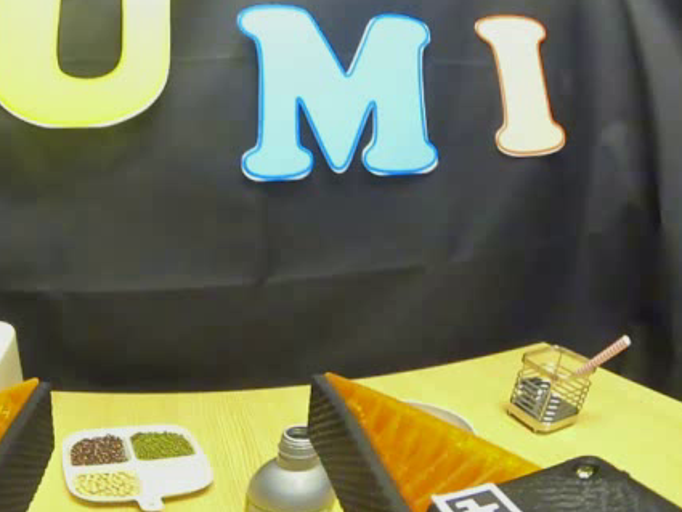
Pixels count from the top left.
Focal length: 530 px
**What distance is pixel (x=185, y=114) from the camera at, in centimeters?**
Around 71.0 centimeters.

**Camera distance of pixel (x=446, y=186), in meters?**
About 0.906 meters from the camera.

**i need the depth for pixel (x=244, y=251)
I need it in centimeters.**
78.0 centimeters.

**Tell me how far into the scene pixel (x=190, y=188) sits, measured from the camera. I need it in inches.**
Estimated at 28.8 inches.

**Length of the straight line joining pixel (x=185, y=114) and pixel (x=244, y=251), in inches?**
Roughly 9.8 inches.

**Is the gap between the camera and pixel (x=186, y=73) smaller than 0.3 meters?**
no

